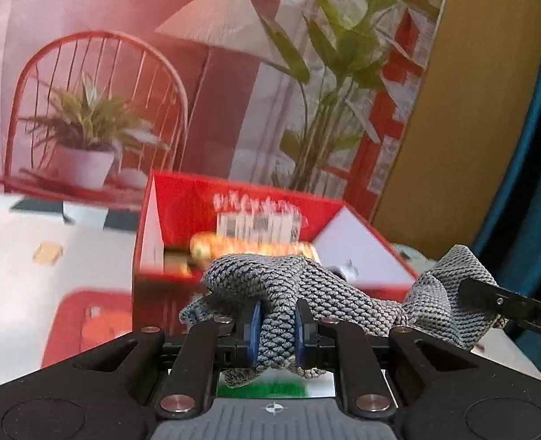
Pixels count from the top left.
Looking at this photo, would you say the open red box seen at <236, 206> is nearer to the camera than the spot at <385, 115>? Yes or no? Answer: Yes
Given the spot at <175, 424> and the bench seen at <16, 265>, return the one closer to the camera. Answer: The spot at <175, 424>
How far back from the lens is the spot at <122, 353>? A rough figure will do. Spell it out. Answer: Eight centimetres
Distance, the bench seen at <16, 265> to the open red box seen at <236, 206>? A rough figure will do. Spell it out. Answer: Thirty-three centimetres
